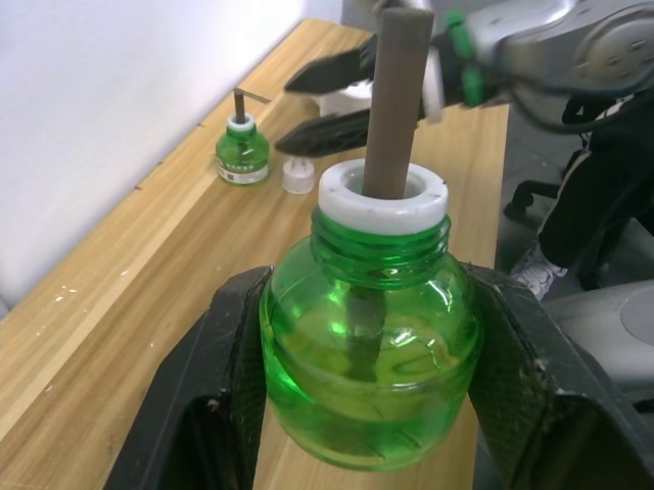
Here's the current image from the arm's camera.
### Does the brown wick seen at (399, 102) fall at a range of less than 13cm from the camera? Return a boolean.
true

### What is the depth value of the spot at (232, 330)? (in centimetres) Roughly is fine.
7cm

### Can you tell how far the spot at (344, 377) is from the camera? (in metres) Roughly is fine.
0.07m

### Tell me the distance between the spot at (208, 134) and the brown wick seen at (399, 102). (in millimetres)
372mm

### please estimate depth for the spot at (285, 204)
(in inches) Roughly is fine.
14in

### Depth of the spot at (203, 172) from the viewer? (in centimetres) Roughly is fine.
37cm

